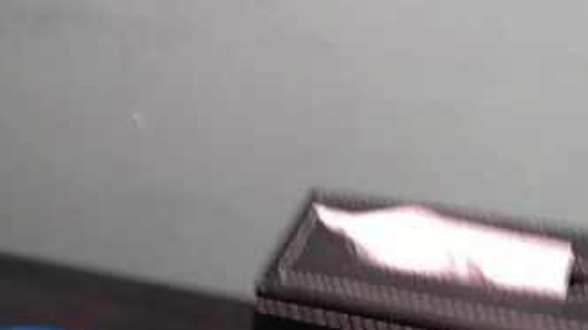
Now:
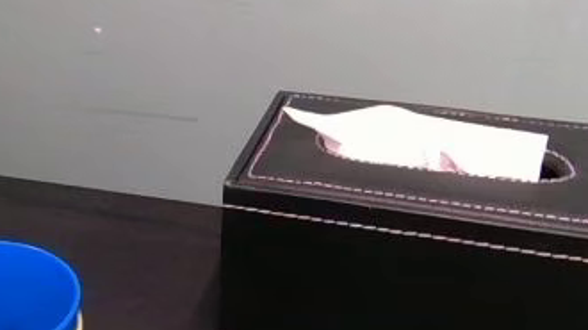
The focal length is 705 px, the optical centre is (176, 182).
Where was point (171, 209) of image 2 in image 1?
[204, 298]
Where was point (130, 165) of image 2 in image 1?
[165, 248]
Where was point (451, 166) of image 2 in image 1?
[478, 273]
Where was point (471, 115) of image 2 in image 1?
[497, 221]
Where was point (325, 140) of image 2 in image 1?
[354, 244]
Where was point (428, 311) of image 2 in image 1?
out of view
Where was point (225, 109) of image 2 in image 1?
[259, 198]
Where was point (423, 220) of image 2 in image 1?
[448, 326]
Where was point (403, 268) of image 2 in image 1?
out of view
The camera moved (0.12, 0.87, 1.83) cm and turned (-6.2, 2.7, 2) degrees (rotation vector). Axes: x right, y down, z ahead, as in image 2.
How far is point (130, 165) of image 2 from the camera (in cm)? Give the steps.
Same point in image 1: (165, 248)
Lens distortion: small
Without the rotation = (165, 248) rotated by (6.2, -2.7, -2) degrees = (133, 172)
Disparity in y = 172 − 165 = 7 px, too small to triangulate
Estimated depth ≈ 78.7 cm
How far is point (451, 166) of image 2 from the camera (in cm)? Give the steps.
Same point in image 1: (478, 273)
Lens distortion: small
Without the rotation = (478, 273) rotated by (6.2, -2.7, -2) degrees = (439, 186)
Disparity in y = 186 − 166 = 20 px
Pixels from centre = 186 − 182 = 4 px
Depth = (focal length × move down − pixels from centre × move ahead) ÷ disparity = (705 × 0.87 − 4 × 1.83) ÷ 20 = (613.35 − 7.32) ÷ 20 = 606.03 ÷ 20 = 30.3 cm
